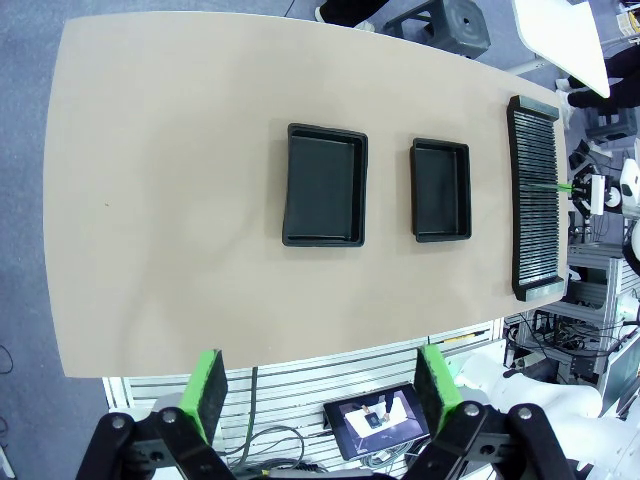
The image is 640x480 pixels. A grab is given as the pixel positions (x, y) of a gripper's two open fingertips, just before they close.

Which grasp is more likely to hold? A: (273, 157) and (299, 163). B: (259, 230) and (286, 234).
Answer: A

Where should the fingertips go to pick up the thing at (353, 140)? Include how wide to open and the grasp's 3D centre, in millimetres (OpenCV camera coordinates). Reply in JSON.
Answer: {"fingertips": [[272, 169], [300, 172]], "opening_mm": 47, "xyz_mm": [-54, -117, 560]}

